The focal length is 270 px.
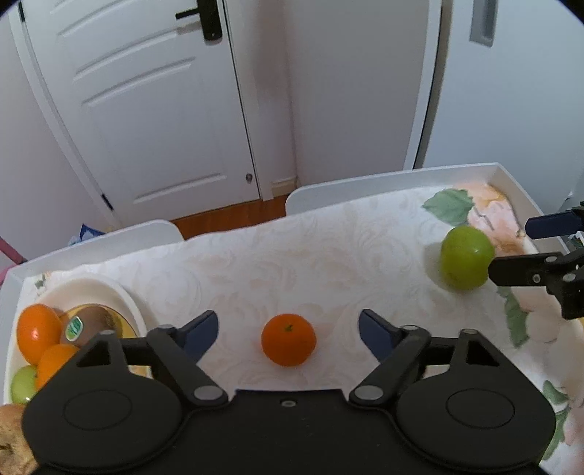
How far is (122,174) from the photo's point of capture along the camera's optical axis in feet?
3.391

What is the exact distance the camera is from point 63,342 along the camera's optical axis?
0.155 m

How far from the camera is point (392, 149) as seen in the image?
0.352m

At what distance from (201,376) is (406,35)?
1.183ft

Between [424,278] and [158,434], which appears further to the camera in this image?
[424,278]

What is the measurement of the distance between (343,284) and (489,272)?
0.116m

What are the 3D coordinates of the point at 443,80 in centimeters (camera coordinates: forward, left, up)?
(23.4, -18.2, 20.3)

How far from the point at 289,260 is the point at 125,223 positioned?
136.1cm

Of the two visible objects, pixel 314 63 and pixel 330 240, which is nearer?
pixel 330 240

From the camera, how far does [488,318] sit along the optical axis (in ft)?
0.603

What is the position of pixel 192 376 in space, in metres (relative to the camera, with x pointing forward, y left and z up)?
(0.067, 0.027, -0.035)

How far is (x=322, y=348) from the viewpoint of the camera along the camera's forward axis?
0.621 feet

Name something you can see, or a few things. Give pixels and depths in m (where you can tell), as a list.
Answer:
- small orange (288, 344): 0.168 m
- white bowl (110, 296): 0.199 m
- small green fruit (22, 383)
- cloth-covered bench (292, 256): 0.238 m
- kiwi (89, 325): 0.165 m
- white panelled door (146, 110): 0.847 m

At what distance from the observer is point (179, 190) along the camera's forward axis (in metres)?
1.201

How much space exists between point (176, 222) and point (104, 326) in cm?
126.4

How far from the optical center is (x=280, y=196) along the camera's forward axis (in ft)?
4.552

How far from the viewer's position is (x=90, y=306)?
7.07 inches

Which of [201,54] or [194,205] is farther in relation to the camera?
[194,205]
